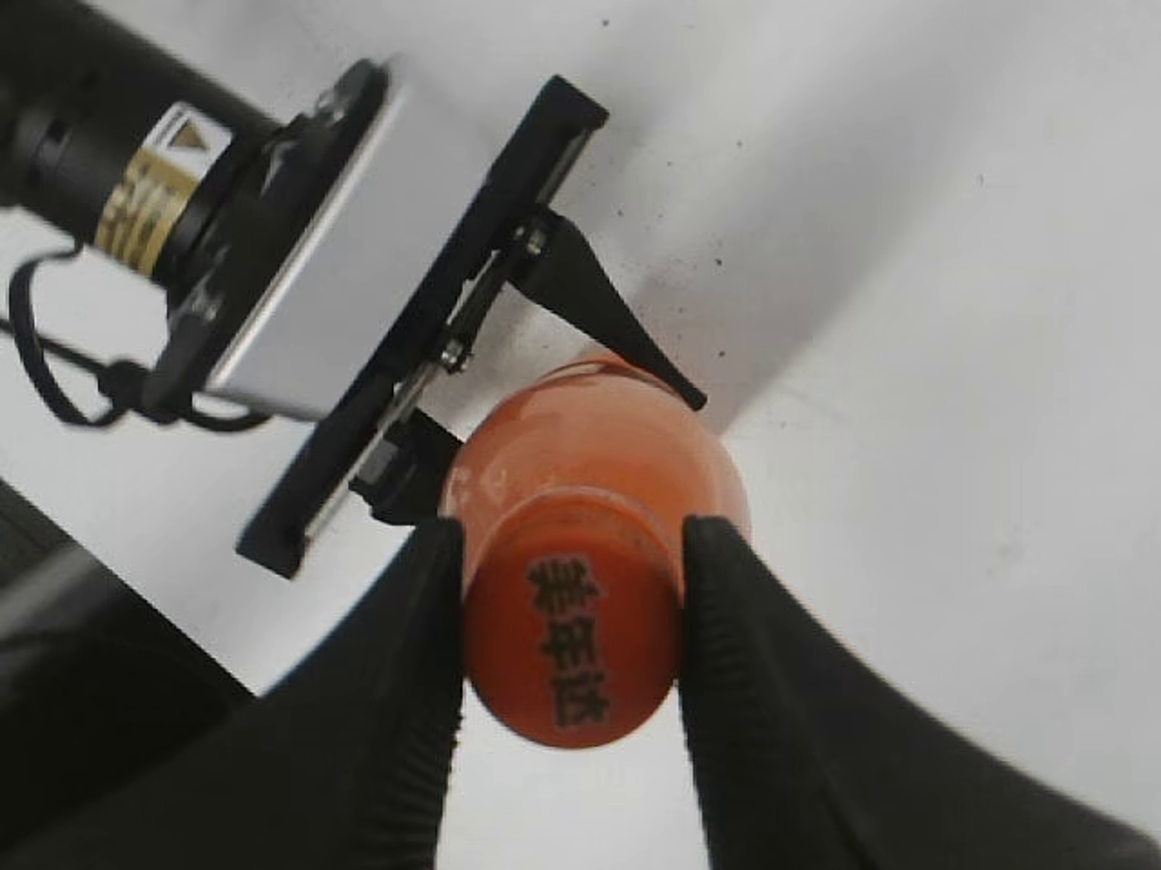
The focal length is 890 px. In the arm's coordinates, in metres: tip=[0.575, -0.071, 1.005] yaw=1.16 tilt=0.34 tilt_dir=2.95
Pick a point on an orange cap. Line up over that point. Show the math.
Orange cap: pixel (566, 626)
Spot straight below the gripper: (575, 588)
Offset right in the picture ≈ -0.001 m
Offset up in the picture ≈ -0.001 m
Picture right, in the arm's axes = (cos(yaw), sin(yaw)) = (cos(1.16), sin(1.16)) = (0.399, 0.917)
Picture up, in the arm's axes = (-sin(yaw), cos(yaw)) = (-0.917, 0.399)
Move = offset right × picture right + offset up × picture up = -0.001 × (0.399, 0.917) + (-0.001) × (-0.917, 0.399) = (0.001, -0.001) m
Target = tip + move = (0.575, -0.071) + (0.001, -0.001) = (0.576, -0.072) m
Distance to move = √(0.001² + (-0.001)²) = 0.001 m
Already lined up (within 0.02 m)? 0.001 < 0.02, so yes
